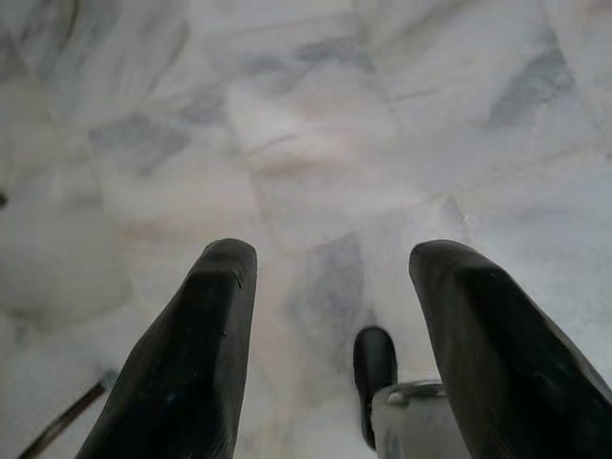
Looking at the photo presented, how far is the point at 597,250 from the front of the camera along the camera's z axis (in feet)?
2.13

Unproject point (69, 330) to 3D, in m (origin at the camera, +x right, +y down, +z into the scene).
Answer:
(-0.495, 0.205, 0.787)

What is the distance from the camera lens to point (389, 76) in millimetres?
704

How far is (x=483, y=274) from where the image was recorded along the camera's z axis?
73 millimetres

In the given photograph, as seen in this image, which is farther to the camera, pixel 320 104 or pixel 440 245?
pixel 320 104

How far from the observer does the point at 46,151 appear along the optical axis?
2.698ft

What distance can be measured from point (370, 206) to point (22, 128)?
75.9 cm

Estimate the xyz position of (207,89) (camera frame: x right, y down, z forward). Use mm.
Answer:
(-202, -269, 746)

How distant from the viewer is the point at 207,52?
76.8 cm

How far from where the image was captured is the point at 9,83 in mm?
833

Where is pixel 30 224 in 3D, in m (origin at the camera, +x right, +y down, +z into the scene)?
(-0.607, -0.012, 0.830)

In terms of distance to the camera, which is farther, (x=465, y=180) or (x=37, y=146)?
(x=37, y=146)

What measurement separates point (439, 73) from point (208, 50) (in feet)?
1.46

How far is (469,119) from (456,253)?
2.224 ft

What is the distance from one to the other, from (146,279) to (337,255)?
36.5 centimetres

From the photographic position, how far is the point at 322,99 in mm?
706

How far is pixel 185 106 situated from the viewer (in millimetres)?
750

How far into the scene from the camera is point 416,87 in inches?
27.49

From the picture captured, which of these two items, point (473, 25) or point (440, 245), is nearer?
point (440, 245)

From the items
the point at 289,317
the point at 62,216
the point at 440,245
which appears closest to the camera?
the point at 440,245

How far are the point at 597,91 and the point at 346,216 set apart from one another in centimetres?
49.2

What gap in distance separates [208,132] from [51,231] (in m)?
0.42

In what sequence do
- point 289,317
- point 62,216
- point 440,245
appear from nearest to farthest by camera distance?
point 440,245 < point 289,317 < point 62,216
